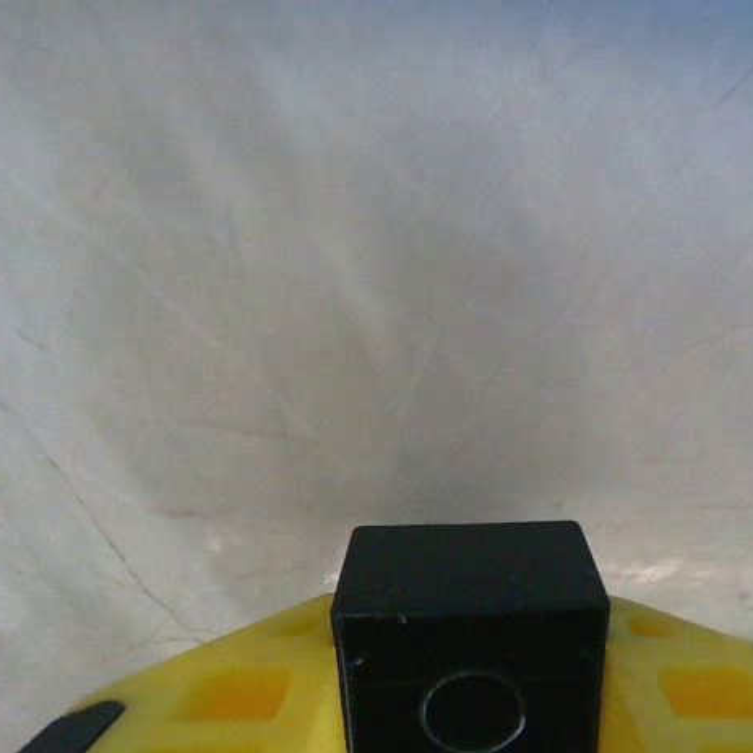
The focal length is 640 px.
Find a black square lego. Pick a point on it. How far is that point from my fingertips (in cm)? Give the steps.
Where the fingertips would meet: pixel (471, 632), depth ≈ 9.3 cm
Black square lego: pixel (468, 576), depth ≈ 8.0 cm
Ahead = object depth − fingertip depth = 8.0 − 9.3 = -1.3 cm
Right of the fingertips ≈ -0.1 cm
Down from the fingertips ≈ -1.2 cm
Total distance = √(ahead² + right² + down²) = √((-1.3)² + (-0.1)² + (-1.2)²) = 1.8 cm
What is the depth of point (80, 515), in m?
0.11
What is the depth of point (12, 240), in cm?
9.5
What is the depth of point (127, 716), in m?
0.06
